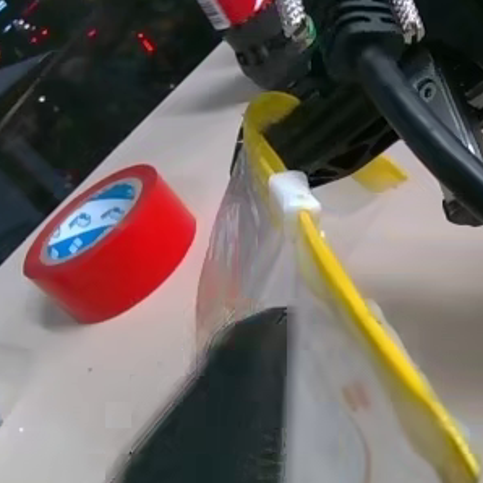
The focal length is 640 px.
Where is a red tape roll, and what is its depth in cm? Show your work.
Position in the image: (120, 235)
Edge pixels: (52, 298), (172, 192)
Size in the image = sqrt((172 - 52)^2 + (298 - 192)^2) = 160 px
Actual size ≈ 10.0 cm
Depth = focal length * actual size / size in the image = 640 * 10.0 / 160 = 40.0 cm
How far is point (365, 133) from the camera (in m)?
0.151
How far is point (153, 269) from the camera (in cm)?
39.7
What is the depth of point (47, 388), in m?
0.380
